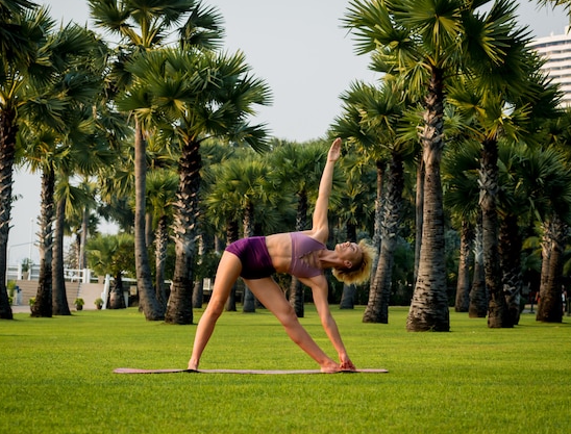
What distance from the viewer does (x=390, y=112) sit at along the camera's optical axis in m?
30.6

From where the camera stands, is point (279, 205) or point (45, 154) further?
point (279, 205)

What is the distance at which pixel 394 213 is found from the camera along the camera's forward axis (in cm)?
3366

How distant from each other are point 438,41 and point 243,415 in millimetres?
17743

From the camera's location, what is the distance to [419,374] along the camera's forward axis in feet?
35.0

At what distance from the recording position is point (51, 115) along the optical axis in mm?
30055

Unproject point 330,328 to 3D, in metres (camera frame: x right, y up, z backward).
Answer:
(0.45, -1.10, -9.45)

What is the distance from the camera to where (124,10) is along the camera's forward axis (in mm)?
33606

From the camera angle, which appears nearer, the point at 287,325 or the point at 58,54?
the point at 287,325

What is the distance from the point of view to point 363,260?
945cm

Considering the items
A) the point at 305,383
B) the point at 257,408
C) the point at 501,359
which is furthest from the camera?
the point at 501,359

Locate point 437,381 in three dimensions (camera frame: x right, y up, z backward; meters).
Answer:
(1.55, -1.68, -9.78)

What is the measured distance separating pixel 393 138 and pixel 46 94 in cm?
1162

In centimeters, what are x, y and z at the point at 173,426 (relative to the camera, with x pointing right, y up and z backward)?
(-76, -142, -646)

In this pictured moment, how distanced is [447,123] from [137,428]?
23.4 meters

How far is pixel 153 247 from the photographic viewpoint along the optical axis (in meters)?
61.8

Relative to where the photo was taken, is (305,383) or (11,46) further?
(11,46)

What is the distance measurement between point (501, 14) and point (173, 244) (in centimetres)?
4168

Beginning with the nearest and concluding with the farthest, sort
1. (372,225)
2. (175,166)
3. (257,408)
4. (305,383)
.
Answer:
1. (257,408)
2. (305,383)
3. (175,166)
4. (372,225)

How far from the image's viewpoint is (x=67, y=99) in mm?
31502

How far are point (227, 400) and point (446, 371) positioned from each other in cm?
411

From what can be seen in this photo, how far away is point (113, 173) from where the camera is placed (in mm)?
47728

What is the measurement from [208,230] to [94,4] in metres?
28.7
